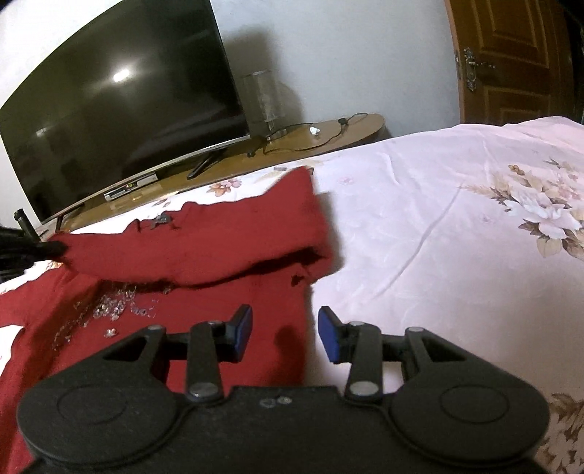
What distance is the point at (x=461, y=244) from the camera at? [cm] 21cm
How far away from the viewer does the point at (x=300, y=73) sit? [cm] 96cm
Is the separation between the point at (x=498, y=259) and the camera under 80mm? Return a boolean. false
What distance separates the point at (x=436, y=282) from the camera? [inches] 7in
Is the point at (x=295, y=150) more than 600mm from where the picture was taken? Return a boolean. true
